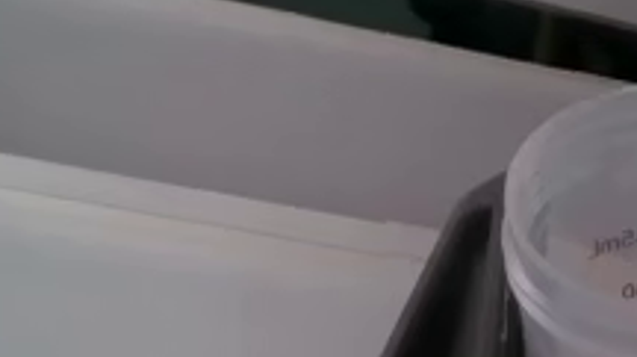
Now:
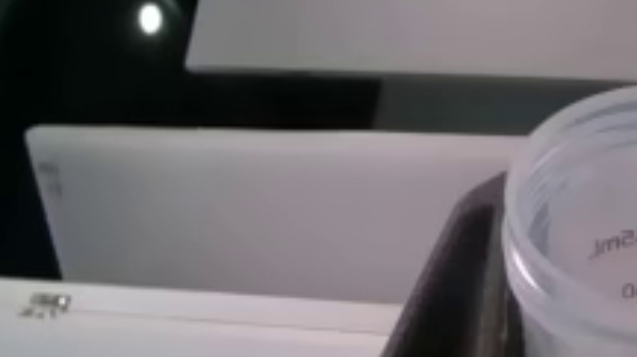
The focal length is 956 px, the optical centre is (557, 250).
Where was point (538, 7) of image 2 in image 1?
out of view
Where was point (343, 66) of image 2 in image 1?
out of view
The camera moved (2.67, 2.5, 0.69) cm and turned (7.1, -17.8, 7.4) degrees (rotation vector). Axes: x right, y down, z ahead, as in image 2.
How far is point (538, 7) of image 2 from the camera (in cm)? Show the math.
Same point in image 1: out of view, so can't triangulate
Estimated depth ~ 152.0 cm
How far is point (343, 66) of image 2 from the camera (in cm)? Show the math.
Same point in image 1: out of view, so can't triangulate
Estimated depth ~ 155.7 cm
